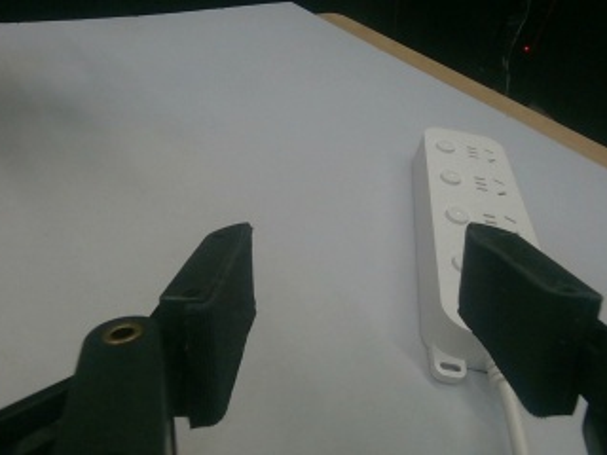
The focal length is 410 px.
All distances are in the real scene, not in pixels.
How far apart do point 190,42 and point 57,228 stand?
322 mm

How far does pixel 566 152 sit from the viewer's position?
1.322ft

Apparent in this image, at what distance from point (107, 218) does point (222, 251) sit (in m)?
0.206

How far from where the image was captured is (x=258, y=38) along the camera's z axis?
0.524 metres

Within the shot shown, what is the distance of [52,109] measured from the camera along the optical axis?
34.3 centimetres

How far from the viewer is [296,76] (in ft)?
1.500

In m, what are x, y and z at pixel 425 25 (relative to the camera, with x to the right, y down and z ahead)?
(0.524, -0.864, 1.742)

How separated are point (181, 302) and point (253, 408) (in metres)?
0.139

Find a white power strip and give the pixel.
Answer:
(465, 218)

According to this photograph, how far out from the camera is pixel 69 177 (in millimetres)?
284

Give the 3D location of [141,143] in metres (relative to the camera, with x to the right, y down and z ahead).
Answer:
(-0.127, -0.066, 0.325)

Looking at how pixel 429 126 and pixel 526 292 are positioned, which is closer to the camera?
pixel 526 292

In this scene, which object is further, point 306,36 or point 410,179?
point 306,36

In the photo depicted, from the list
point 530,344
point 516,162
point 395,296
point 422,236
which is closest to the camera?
point 530,344

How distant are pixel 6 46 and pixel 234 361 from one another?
1.586 ft

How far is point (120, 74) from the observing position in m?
0.404

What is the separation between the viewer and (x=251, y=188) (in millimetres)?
302

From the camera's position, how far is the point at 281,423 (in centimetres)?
18.3
